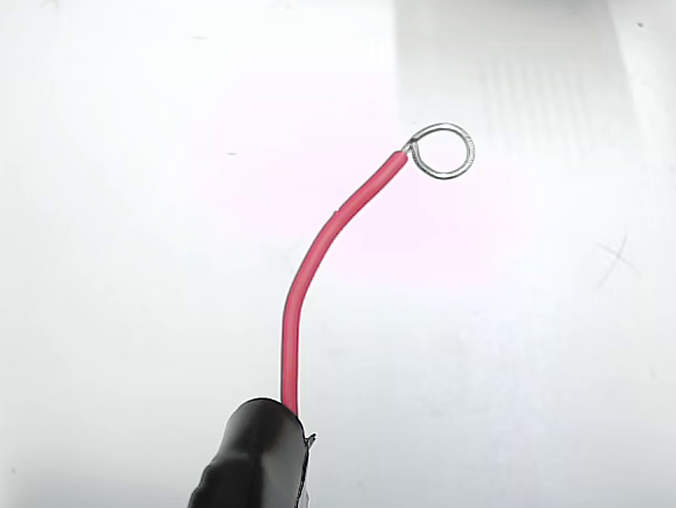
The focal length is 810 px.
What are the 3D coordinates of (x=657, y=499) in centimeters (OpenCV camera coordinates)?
(9.8, 7.6, 21.8)

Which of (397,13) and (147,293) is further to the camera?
(397,13)

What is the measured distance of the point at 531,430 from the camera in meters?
0.229

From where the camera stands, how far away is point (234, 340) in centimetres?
24.2

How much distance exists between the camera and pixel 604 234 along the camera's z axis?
0.256m

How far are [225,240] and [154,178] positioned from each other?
0.117 ft

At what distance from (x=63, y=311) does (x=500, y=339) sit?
13.9 cm

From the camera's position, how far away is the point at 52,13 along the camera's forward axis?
30.4 cm

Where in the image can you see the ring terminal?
[442, 153]

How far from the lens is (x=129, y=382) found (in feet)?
0.774

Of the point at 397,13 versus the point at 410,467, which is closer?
the point at 410,467

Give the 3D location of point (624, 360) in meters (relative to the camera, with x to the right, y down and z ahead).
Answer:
(0.090, 0.034, 0.238)

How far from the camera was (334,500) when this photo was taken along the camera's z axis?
0.221 m

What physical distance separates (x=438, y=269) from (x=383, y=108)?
63mm

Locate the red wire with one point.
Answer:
[305, 270]

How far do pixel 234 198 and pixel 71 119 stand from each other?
0.074 metres

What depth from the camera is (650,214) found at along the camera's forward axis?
25.9 cm

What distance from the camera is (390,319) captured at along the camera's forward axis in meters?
0.245
